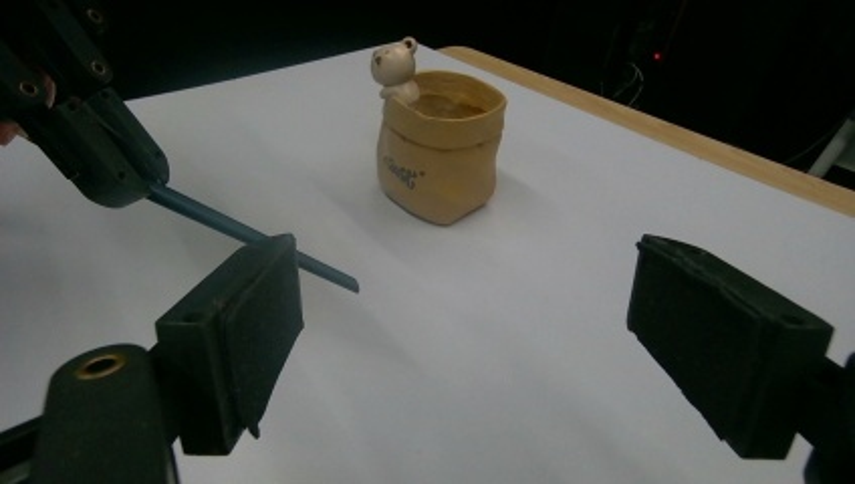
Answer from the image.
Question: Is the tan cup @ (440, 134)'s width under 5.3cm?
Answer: no

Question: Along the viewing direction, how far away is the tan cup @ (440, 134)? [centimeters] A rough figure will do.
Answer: 25cm

